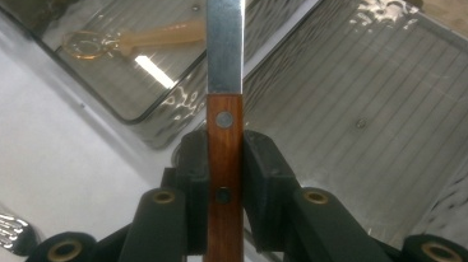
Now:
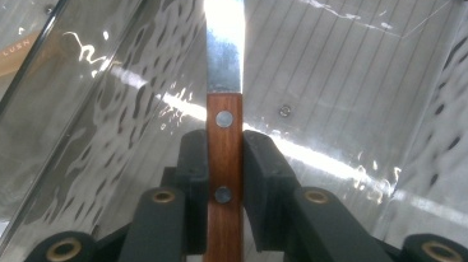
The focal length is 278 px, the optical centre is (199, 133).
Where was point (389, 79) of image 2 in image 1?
[448, 121]
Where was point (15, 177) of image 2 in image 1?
[173, 111]
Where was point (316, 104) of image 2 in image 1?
[386, 125]
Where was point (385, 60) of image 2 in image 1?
[448, 107]
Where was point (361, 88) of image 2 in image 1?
[424, 122]
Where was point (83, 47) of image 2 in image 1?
hidden
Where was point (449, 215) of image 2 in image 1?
out of view
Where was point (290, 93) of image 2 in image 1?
[367, 112]
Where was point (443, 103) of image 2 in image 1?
out of view
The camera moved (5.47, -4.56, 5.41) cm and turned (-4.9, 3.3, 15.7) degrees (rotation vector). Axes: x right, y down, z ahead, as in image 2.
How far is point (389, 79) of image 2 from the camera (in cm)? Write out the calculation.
Same point in image 1: (448, 121)
Lens distortion: small
Without the rotation = (448, 121) rotated by (4.9, -3.3, -15.7) degrees = (410, 35)
Disparity in y = 35 - 79 = -44 px
Pixels from centre = 35 - 133 = -98 px
Depth = (focal length * move down - pixels from centre * move ahead) / disparity = (278 * (-4.56) - (-98) * 5.41) / (-44) = (-1267.68 - (-530.18)) / (-44) = -737.5 / (-44) = 16.8 cm
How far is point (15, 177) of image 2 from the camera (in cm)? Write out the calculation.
Same point in image 1: (173, 111)
Lens distortion: small
Without the rotation = (173, 111) rotated by (4.9, -3.3, -15.7) degrees = (148, 97)
Disparity in x = 148 - 15 = 133 px
Pixels from centre = 148 - 199 = -51 px
Depth = (focal length * move right - pixels from centre * move ahead) / disparity = (278 * 5.47 - (-51) * 5.41) / 133 = (1520.66 - (-275.91)) / 133 = 1796.57 / 133 = 13.5 cm
